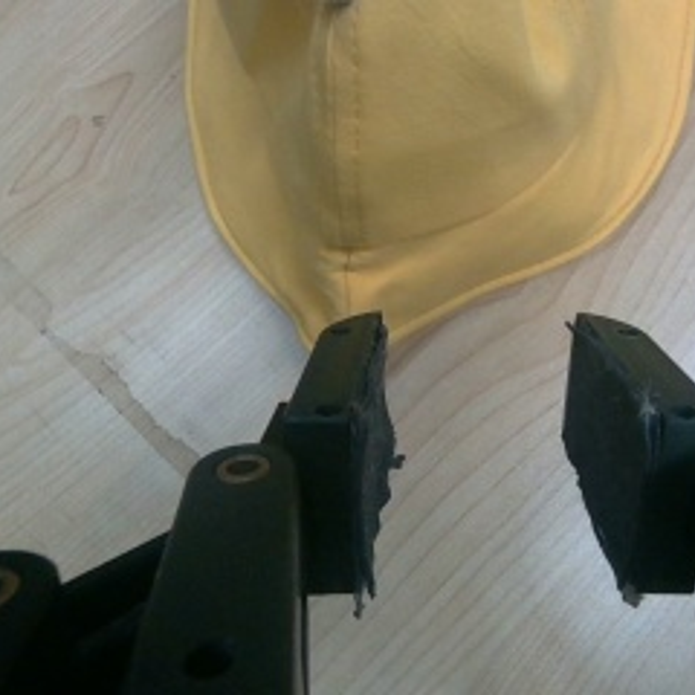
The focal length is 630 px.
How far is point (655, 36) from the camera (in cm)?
20.4
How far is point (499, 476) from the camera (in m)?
0.204
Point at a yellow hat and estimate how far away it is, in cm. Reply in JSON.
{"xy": [435, 137], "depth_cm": 14.2}
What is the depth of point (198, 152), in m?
0.220
